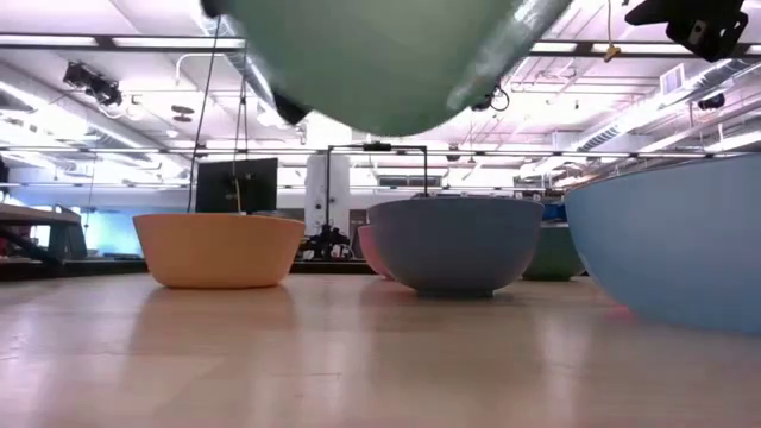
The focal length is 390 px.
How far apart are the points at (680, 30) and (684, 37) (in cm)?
1.2
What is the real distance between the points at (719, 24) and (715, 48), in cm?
2.9
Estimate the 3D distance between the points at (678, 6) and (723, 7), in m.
0.033
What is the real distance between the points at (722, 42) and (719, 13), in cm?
3.5
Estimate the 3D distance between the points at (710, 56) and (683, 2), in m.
0.074
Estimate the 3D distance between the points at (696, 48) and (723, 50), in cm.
2.3
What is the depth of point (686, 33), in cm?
34.9
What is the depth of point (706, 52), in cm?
33.7
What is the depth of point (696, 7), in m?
0.283
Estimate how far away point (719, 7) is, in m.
0.285
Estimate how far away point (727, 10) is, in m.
0.287
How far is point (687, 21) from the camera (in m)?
0.352
